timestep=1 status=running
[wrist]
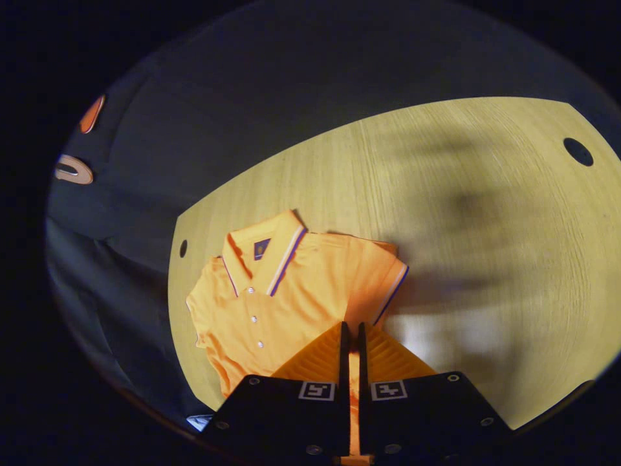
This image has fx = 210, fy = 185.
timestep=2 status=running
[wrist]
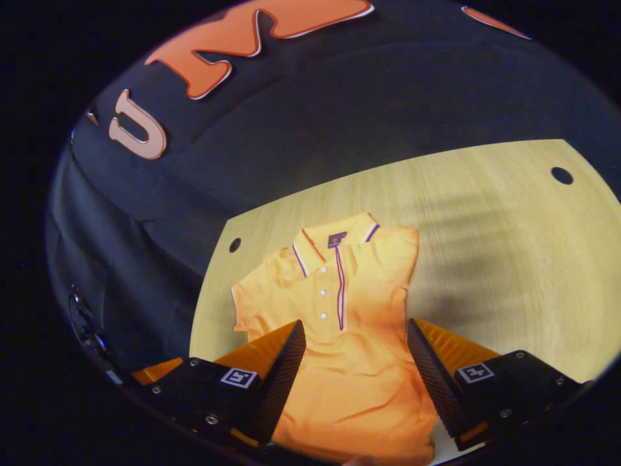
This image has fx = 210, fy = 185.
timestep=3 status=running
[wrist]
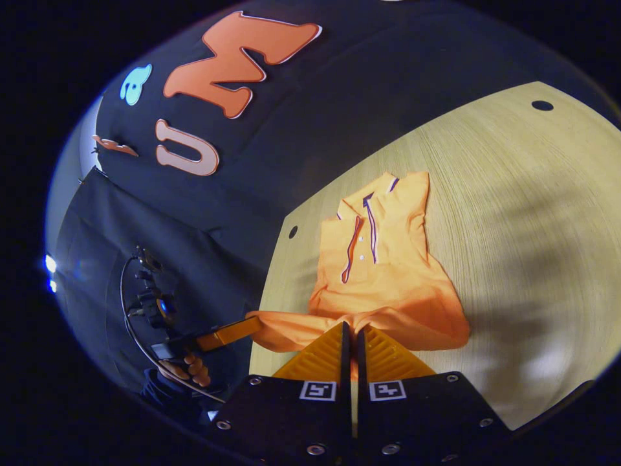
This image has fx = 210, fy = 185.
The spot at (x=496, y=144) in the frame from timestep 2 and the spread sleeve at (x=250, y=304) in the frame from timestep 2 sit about 0.66m from each other.
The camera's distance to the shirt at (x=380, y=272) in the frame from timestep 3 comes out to 0.30m.
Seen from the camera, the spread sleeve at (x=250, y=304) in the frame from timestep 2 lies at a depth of 0.41m.
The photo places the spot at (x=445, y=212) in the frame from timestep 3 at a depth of 0.26m.
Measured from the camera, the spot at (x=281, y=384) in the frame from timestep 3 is 0.06m away.
